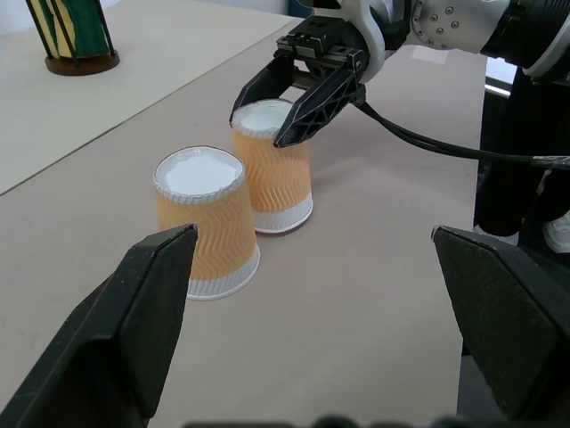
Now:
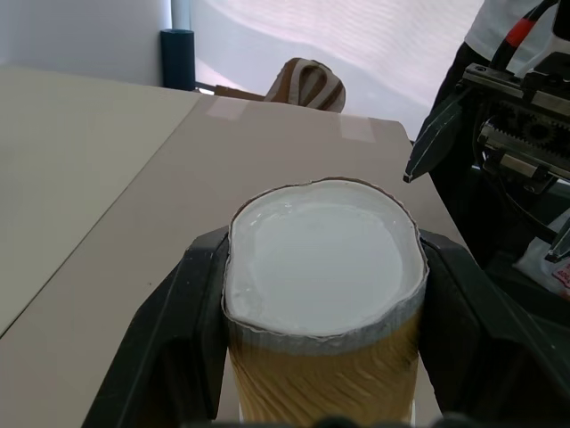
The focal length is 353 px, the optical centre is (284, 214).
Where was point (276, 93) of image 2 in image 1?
hidden
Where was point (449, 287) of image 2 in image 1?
on the gripper
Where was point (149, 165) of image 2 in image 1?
[225, 59]
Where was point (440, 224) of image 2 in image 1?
[454, 121]
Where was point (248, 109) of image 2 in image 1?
hidden
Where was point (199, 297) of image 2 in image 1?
on the gripper
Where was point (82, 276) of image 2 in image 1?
[154, 109]
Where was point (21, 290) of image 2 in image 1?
[120, 110]
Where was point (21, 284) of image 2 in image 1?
[120, 108]
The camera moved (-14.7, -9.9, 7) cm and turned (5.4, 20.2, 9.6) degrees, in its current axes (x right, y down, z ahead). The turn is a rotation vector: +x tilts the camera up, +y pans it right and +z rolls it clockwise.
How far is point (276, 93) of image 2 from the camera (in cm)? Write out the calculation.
Match in image 1: hidden, so can't triangulate
Depth: about 132.0 cm
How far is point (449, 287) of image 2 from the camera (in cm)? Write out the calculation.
Match in image 1: it moves with the camera, so can't triangulate
Depth: about 6.8 cm
